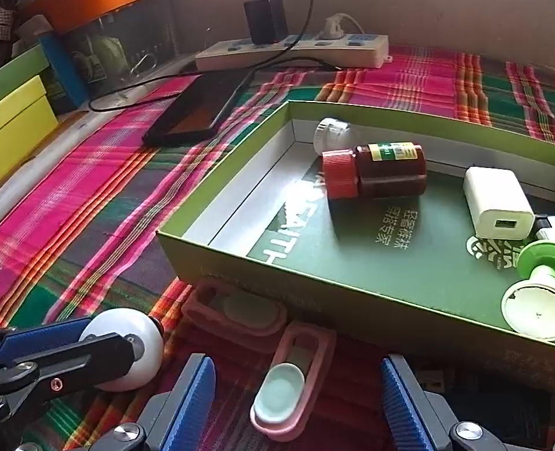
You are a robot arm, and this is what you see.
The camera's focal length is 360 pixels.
Q: If you measured from the camera, how much farther would the white charger at <498, 209> be than the green-and-white spool at <544, 288> in centimetres? Use a full sentence.
A: The range offset of the white charger at <498, 209> beyond the green-and-white spool at <544, 288> is 4.9 cm.
Q: I'm trying to figure out if the red-capped bottle at <375, 170> or the small white cap at <331, 132> is closer to the camera. Which? Use a full sentence.
A: Depth-wise, of the red-capped bottle at <375, 170> and the small white cap at <331, 132>, the nearer is the red-capped bottle.
Q: Depth reading at the point at <189, 148> in centimetres? Use a full sentence.
A: The distance between the lens and the point at <189, 148> is 29.5 cm.
Q: For this photo, is the point at <13, 262> or the point at <85, 135> closer to the camera? Use a full sentence.
A: Weighing the point at <13, 262> against the point at <85, 135> for camera distance, the nearer is the point at <13, 262>.
Q: I'm trying to tell which is farther from the camera, the point at <369, 157> or the point at <139, 423>. Use a full sentence.
A: Comparing the point at <139, 423> and the point at <369, 157>, the more distant object is the point at <369, 157>.
